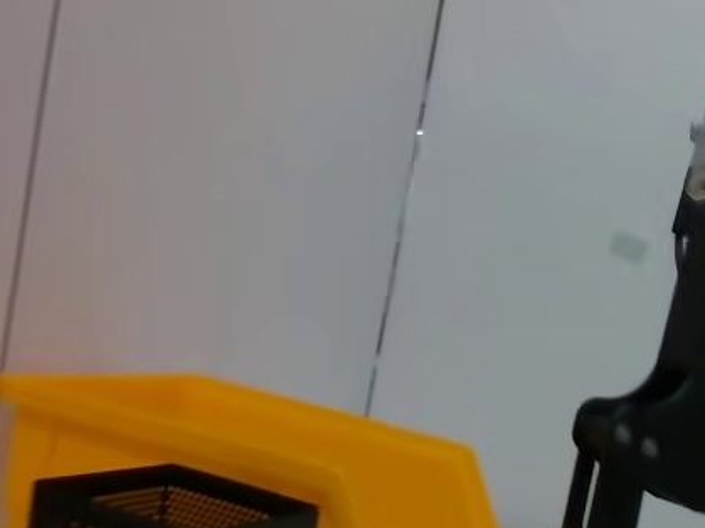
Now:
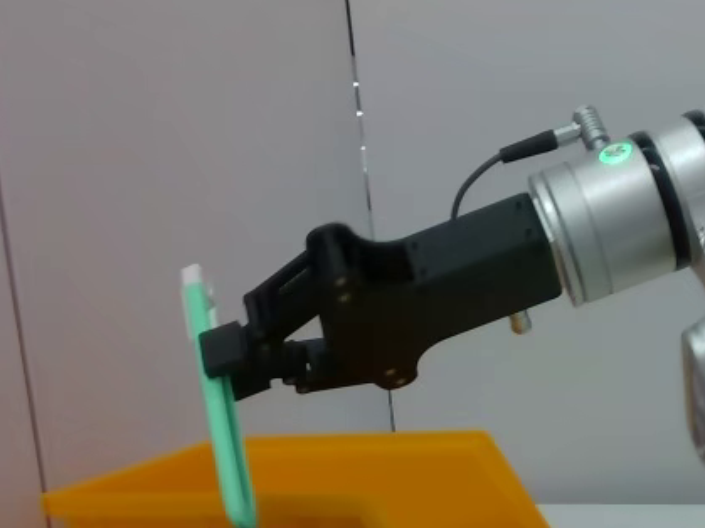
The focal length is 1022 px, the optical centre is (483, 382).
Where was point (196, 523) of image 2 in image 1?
[151, 449]
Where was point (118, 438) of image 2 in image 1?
[94, 342]
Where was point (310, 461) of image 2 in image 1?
[284, 425]
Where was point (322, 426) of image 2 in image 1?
[298, 397]
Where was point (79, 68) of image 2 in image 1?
out of view
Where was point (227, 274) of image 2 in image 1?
[254, 215]
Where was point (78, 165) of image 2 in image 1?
[142, 54]
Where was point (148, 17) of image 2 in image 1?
out of view
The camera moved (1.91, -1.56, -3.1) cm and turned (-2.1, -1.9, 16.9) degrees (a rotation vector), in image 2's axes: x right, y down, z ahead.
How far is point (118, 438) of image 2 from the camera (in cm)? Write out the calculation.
Same point in image 1: (94, 342)
Lens distortion: small
Corrected for the turn = (94, 342) rotated by (2.1, 1.9, -16.9) degrees = (131, 414)
Shift in y = 414 - 438 = -24 px
Pixels from centre = 414 - 382 = 32 px
Depth = (focal length × move down - pixels from centre × move ahead) / shift = (1022 × (-1.56) - 32 × (-3.1)) / (-24) = (-1594.32 - (-99.2)) / (-24) = -1495.12 / (-24) = 62.3 cm
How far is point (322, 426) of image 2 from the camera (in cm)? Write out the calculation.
Same point in image 1: (298, 397)
Lens distortion: small
Corrected for the turn = (298, 397) rotated by (2.1, 1.9, -16.9) degrees = (339, 408)
Shift in y = 408 - 426 = -18 px
Pixels from centre = 408 - 382 = 26 px
Depth = (focal length × move down - pixels from centre × move ahead) / shift = (1022 × (-1.56) - 26 × (-3.1)) / (-18) = (-1594.32 - (-80.6)) / (-18) = -1513.72 / (-18) = 84.1 cm
